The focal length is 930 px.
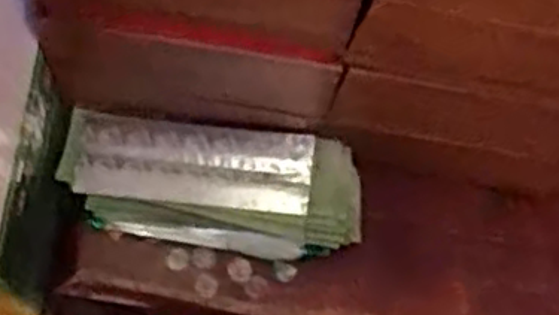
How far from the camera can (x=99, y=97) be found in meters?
0.877

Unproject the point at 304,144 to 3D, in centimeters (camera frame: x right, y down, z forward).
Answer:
(2.4, -1.3, 88.3)

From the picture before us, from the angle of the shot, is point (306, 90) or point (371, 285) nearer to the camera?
point (306, 90)

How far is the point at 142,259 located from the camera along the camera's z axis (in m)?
0.909

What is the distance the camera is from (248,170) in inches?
34.38

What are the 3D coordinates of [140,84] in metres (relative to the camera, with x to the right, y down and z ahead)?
(-0.122, -0.065, 0.821)

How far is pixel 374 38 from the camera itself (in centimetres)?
69.1

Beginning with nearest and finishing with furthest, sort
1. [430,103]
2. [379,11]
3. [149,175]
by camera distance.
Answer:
1. [379,11]
2. [430,103]
3. [149,175]

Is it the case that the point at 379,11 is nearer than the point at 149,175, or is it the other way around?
the point at 379,11

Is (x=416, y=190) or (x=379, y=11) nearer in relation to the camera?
(x=379, y=11)

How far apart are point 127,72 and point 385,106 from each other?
221 millimetres

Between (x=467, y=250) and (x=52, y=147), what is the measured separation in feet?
1.341

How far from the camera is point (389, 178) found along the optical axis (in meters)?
0.932

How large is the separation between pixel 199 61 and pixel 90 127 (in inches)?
7.47

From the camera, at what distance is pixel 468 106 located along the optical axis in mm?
769

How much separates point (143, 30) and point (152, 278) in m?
0.295

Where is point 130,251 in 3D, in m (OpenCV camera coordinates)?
(-0.146, 0.092, 0.905)

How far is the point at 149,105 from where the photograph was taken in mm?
879

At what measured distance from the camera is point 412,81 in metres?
0.746

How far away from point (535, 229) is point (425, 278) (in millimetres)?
114

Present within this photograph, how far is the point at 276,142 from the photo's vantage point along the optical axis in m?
0.883

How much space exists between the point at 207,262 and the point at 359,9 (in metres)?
0.350

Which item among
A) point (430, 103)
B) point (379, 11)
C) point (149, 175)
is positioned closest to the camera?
point (379, 11)
